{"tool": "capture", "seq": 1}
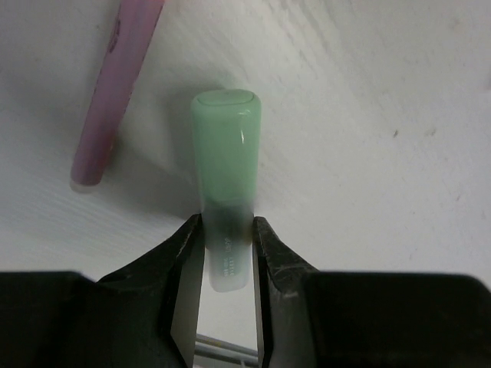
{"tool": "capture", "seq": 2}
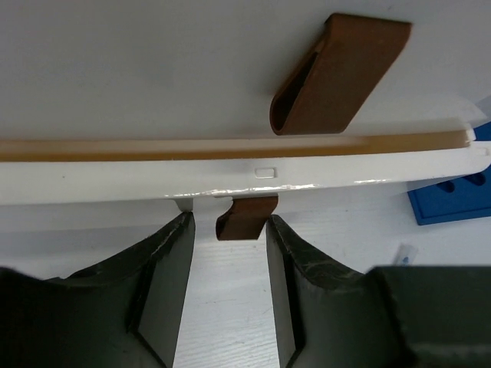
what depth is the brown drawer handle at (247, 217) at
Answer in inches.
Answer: 5.5 inches
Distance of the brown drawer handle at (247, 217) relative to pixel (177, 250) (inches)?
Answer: 1.5 inches
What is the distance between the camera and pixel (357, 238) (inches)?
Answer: 11.7 inches
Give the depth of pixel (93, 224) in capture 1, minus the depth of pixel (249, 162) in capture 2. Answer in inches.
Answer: 1.1 inches
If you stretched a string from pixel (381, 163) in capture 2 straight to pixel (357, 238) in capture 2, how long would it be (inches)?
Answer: 7.3 inches
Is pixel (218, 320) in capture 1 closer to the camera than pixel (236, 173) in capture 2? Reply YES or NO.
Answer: NO
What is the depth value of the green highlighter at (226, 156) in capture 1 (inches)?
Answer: 4.3 inches
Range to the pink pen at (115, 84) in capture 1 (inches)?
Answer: 4.0 inches
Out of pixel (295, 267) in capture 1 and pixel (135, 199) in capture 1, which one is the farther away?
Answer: pixel (135, 199) in capture 1
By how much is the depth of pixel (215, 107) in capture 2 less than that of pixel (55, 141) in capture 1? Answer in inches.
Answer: 1.0 inches
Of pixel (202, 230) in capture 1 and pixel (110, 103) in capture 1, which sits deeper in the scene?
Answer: pixel (202, 230) in capture 1
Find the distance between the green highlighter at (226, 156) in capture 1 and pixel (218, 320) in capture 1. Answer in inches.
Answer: 6.3 inches
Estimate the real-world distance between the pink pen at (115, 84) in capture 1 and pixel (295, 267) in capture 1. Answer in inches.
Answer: 3.3 inches
